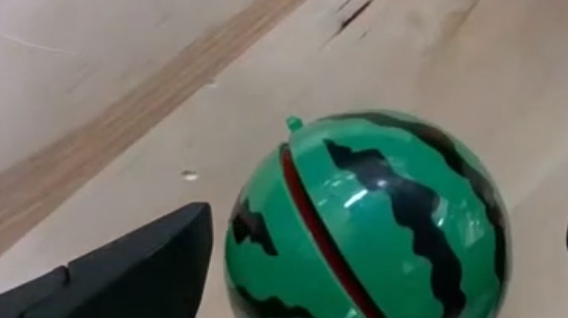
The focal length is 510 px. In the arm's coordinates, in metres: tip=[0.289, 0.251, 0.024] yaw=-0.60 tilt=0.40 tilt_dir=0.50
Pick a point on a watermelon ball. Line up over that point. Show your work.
Watermelon ball: pixel (369, 247)
Spot straight below the gripper: (402, 229)
Error right in the picture: about -0.011 m
Error up in the picture: about 0.001 m
Picture right, in the arm's axes = (cos(yaw), sin(yaw)) = (cos(-0.60), sin(-0.60)) = (0.825, -0.565)
Picture up, in the arm's axes = (-sin(yaw), cos(yaw)) = (0.565, 0.825)
Move = error right * picture right + error up * picture up = -0.011 * (0.825, -0.565) + 0.001 * (0.565, 0.825) = (-0.009, 0.007) m
Target = tip + move = (0.289, 0.251) + (-0.009, 0.007) = (0.280, 0.258) m
Length of the move = sqrt((-0.009)^2 + 0.007^2) = 0.011 m
Lined up already (within 0.02 m)? 0.011 < 0.02, so yes
